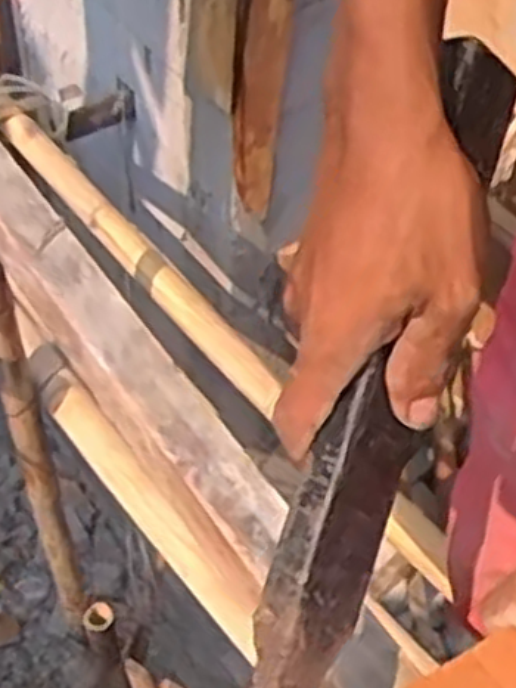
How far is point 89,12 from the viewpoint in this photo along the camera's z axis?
2.01m

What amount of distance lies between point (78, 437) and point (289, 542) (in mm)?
999

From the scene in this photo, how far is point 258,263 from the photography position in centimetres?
205.1

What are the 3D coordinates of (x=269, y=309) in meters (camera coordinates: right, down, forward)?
(0.025, -0.077, 2.173)

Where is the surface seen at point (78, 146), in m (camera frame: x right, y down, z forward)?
(-0.374, -0.411, 2.032)

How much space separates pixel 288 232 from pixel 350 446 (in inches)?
61.40

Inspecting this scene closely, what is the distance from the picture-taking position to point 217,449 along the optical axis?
1.884ft

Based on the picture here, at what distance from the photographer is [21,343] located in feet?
4.41

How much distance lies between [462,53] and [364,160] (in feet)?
0.25

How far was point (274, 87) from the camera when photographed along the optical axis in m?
1.60

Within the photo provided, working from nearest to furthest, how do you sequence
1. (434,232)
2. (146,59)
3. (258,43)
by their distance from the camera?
(434,232) < (258,43) < (146,59)

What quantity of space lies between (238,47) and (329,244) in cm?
125.2

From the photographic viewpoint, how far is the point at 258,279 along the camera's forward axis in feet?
6.78

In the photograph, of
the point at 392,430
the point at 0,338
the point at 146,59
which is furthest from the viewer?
the point at 146,59

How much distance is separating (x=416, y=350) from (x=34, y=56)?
2.15 meters

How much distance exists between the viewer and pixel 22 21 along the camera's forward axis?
2295 millimetres

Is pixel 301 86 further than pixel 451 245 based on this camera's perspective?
Yes

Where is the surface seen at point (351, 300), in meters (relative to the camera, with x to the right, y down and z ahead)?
(0.033, -0.015, 0.338)

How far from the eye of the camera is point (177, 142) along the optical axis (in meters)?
1.90

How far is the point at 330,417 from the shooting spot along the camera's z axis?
36.2 centimetres

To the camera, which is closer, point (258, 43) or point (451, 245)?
point (451, 245)

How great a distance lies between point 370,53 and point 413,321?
0.09 meters

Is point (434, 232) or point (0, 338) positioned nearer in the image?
point (434, 232)
